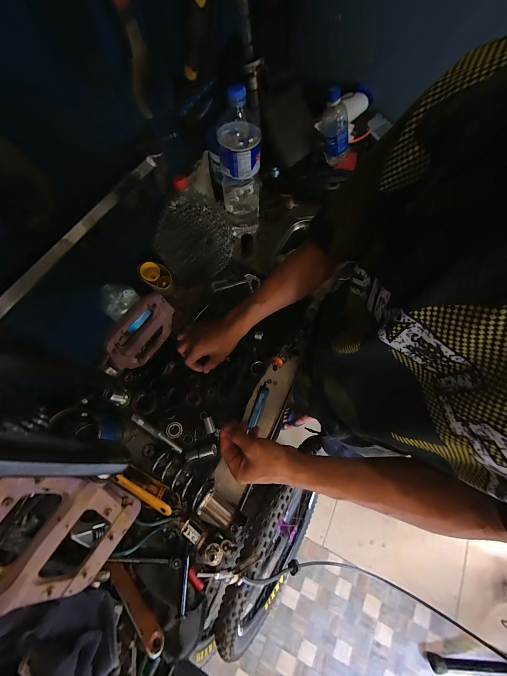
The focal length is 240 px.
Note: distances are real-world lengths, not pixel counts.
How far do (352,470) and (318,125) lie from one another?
859 millimetres

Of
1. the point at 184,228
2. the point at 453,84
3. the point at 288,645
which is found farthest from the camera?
the point at 288,645

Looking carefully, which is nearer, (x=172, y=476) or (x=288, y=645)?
(x=172, y=476)

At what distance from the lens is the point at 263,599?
893 mm

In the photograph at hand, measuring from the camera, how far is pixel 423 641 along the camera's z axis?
100.3 centimetres

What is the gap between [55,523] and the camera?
0.589 feet

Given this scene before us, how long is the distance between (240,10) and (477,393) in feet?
2.40

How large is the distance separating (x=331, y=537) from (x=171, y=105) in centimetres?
163.7

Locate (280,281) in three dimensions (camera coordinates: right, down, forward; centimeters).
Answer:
(4.9, -10.4, 43.9)

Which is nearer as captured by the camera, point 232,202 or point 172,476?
point 172,476

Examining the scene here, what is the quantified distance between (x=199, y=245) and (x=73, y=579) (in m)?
0.55

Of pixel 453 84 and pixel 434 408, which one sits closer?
pixel 453 84

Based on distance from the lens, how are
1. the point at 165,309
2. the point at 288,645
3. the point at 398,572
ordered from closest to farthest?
the point at 165,309, the point at 288,645, the point at 398,572

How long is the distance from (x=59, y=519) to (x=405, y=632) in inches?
62.75

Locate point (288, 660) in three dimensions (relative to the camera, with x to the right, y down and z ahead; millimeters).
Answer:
(145, 1326, 991)

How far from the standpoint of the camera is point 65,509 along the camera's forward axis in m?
0.18

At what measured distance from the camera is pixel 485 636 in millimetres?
987

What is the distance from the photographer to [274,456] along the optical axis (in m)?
0.35

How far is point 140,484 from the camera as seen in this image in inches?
18.04

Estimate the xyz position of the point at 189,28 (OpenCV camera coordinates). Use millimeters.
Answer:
(-104, -507, 395)

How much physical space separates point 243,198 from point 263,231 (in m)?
0.10

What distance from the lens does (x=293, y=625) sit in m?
1.03

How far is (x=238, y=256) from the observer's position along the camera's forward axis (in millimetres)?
678
